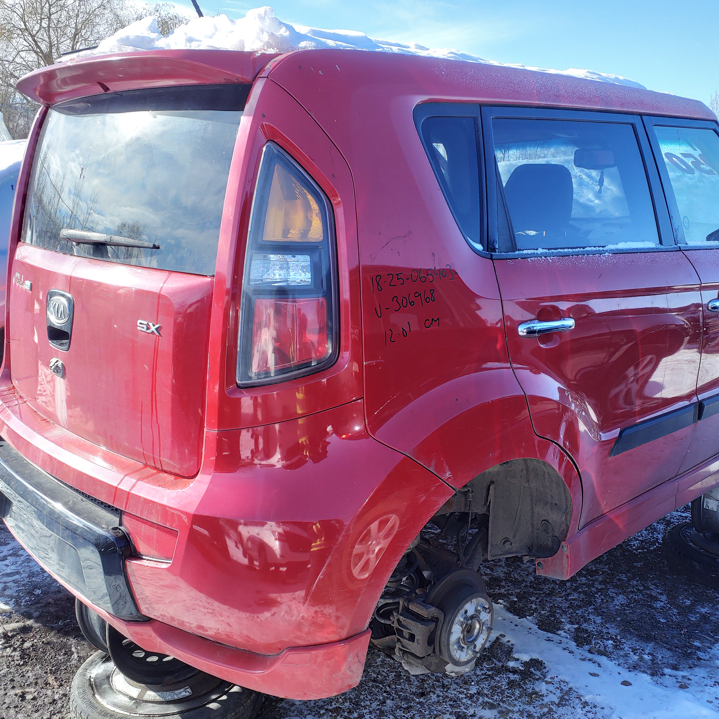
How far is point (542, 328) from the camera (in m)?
1.630
